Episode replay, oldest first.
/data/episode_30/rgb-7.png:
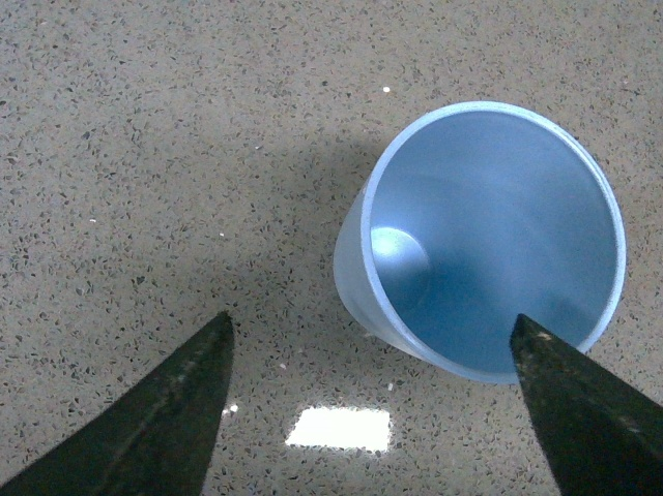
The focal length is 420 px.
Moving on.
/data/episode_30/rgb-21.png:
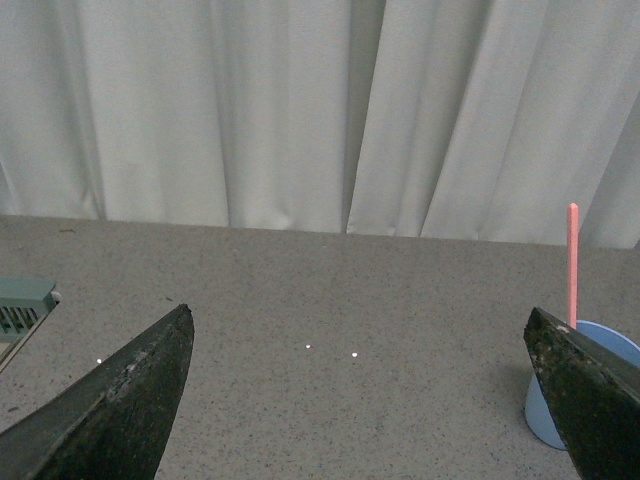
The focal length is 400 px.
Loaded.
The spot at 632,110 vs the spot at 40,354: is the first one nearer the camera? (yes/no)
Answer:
No.
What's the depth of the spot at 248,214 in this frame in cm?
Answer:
66.9 cm.
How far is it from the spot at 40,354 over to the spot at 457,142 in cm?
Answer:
58.2 cm.
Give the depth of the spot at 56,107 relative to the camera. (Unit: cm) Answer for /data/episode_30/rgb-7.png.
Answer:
19.6 cm.
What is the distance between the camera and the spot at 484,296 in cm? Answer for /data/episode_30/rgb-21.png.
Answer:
55.2 cm.
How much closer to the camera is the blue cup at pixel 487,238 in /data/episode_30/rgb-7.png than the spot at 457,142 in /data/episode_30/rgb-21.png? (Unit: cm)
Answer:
40.2 cm.
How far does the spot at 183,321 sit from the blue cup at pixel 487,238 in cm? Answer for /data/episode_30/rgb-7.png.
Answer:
13.8 cm.
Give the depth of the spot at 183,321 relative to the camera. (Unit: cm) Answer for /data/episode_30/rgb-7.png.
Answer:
18.9 cm.
